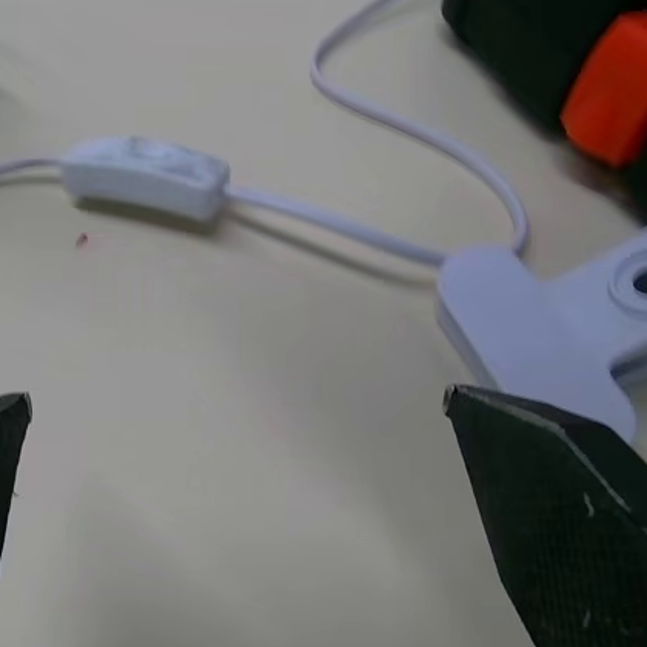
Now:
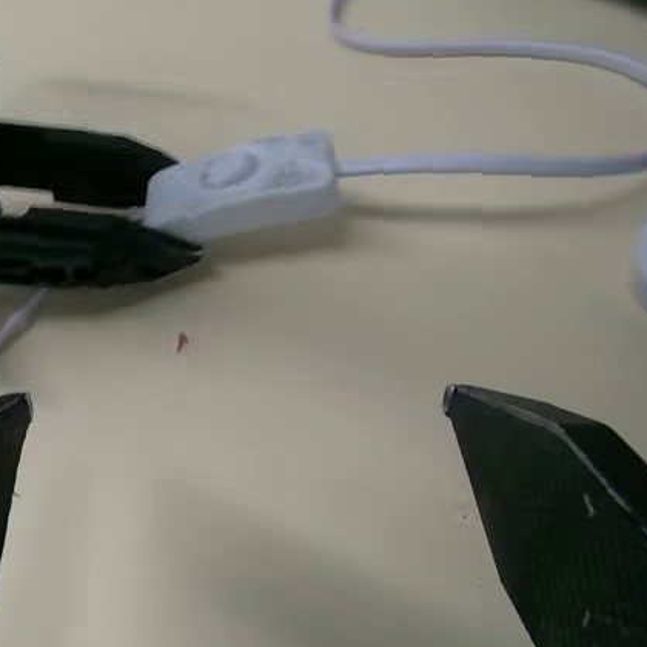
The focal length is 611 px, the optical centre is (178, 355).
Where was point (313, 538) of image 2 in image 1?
[114, 412]
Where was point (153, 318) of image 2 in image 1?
[50, 224]
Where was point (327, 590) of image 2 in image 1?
[109, 447]
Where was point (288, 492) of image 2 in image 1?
[109, 377]
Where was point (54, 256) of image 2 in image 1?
moved
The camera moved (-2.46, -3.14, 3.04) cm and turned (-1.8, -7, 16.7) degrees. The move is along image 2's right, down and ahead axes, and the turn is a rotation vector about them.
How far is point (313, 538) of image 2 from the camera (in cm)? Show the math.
In image 1: (114, 412)
Lens distortion: small
Corrected for the turn = (114, 412) rotated by (1.8, 7, -16.7) degrees = (204, 398)
Disparity in y = 398 - 538 = -140 px
Pixels from centre = 398 - 355 = 43 px
Depth = (focal length * move down - pixels from centre * move ahead) / disparity = (611 * (-3.14) - 43 * 3.04) / (-140) = (-1918.54 - 130.72) / (-140) = -2049.26 / (-140) = 14.6 cm
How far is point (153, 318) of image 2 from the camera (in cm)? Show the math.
In image 1: (50, 224)
Lens distortion: small
Corrected for the turn = (50, 224) rotated by (1.8, 7, -16.7) degrees = (91, 238)
Disparity in y = 238 - 318 = -80 px
Pixels from centre = 238 - 355 = -117 px
Depth = (focal length * move down - pixels from centre * move ahead) / disparity = (611 * (-3.14) - (-117) * 3.04) / (-80) = (-1918.54 - (-355.68)) / (-80) = -1562.86 / (-80) = 19.5 cm
